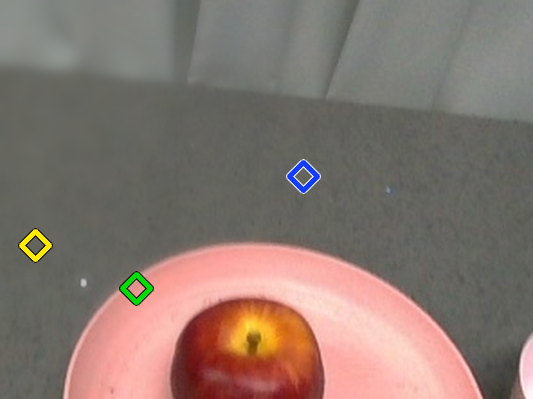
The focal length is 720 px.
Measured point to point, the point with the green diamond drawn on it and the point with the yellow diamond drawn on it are 98 mm apart.
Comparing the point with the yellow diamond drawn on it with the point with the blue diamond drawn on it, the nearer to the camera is the point with the yellow diamond drawn on it.
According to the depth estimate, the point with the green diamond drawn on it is 416 mm from the camera.
